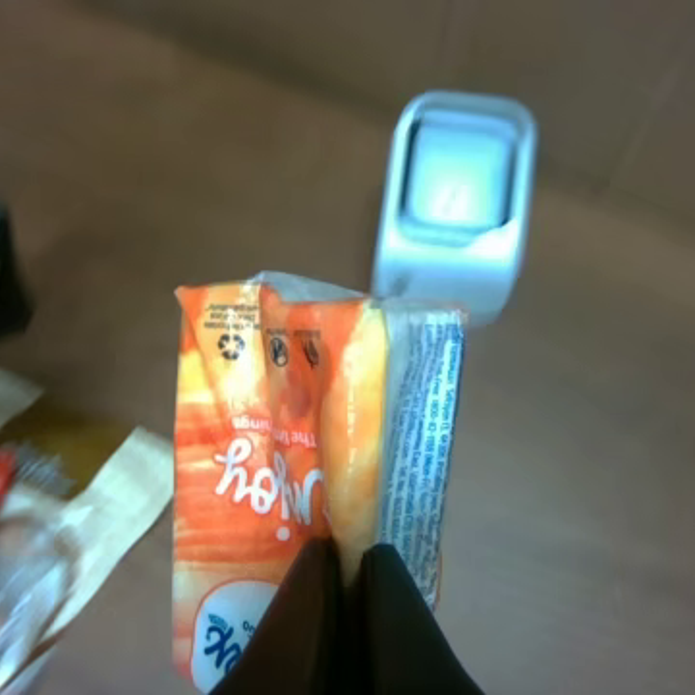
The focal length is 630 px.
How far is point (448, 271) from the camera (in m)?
0.393
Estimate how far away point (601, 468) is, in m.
0.395
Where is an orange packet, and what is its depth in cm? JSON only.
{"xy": [317, 365], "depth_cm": 9.5}
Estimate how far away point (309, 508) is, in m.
0.096
